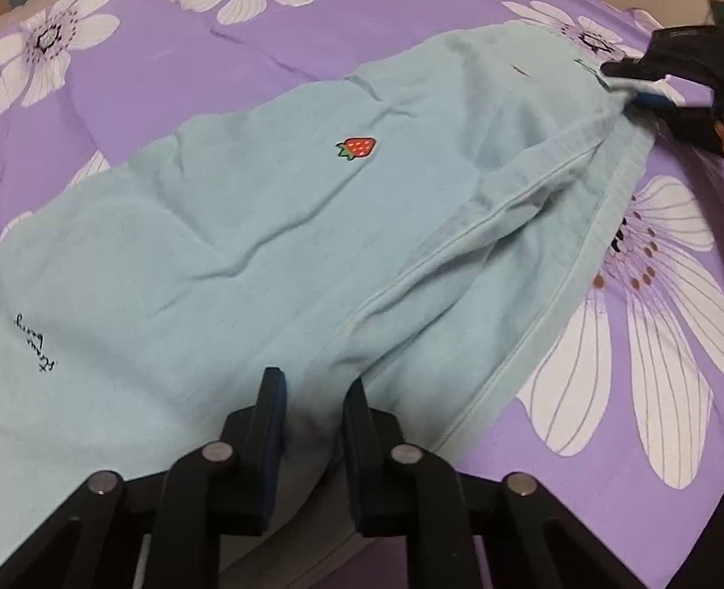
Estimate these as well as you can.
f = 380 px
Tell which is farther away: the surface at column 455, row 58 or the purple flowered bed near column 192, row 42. the purple flowered bed near column 192, row 42
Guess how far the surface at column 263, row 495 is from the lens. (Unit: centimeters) 6.9 cm
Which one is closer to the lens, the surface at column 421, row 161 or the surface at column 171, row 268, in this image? the surface at column 171, row 268
